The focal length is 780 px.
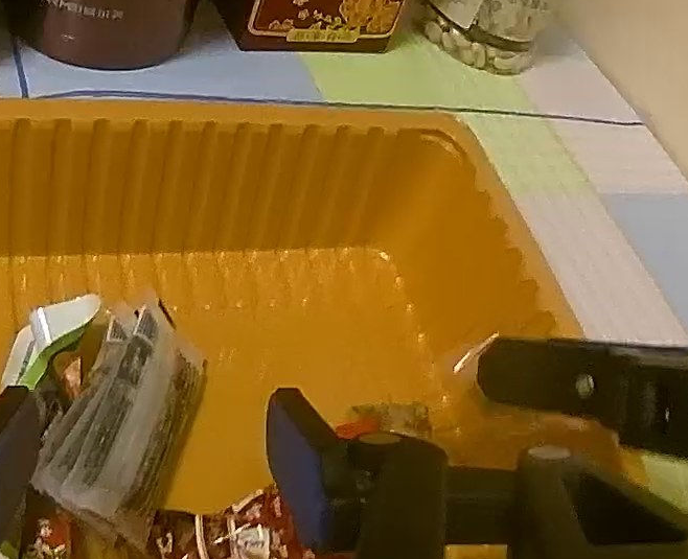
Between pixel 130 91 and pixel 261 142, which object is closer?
pixel 261 142

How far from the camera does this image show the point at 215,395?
0.303m

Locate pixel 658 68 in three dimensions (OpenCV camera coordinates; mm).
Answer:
(260, -160, 578)

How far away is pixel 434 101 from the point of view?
19.40 inches

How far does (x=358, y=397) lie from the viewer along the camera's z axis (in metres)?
0.329

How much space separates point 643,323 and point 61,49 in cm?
36.3

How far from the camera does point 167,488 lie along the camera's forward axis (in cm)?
27.1

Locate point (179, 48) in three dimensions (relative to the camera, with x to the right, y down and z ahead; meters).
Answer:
(-0.093, -0.135, 0.434)

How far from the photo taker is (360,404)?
0.326 metres

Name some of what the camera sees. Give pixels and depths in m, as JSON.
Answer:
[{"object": "ribbed orange plastic tray", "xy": [177, 181], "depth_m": 0.315}]

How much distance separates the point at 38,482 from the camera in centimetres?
22.3

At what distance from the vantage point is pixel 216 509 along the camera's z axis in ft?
0.895

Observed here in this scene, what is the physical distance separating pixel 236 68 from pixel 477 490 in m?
0.381

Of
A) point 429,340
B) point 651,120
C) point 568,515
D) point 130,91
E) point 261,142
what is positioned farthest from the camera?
point 651,120

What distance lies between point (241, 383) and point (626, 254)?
278mm

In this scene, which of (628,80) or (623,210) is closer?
(623,210)

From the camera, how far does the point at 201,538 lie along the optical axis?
249mm

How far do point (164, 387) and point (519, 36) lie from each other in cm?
38.1
